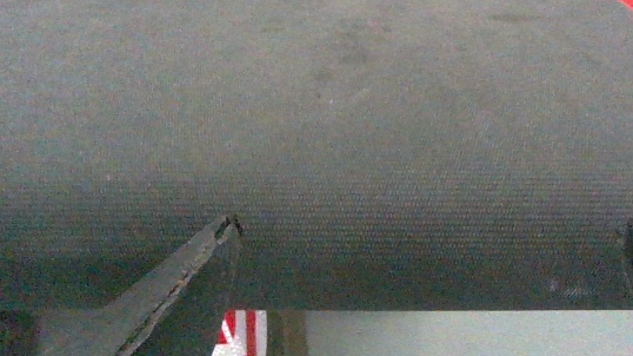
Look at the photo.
<question>Work out how far the dark conveyor belt is from the camera's viewpoint.</question>
<answer>24.3 cm.</answer>
<question>How far apart sideways are the gripper tips and the dark conveyor belt, and in what direction?</question>
<answer>Right: 1.3 cm.</answer>
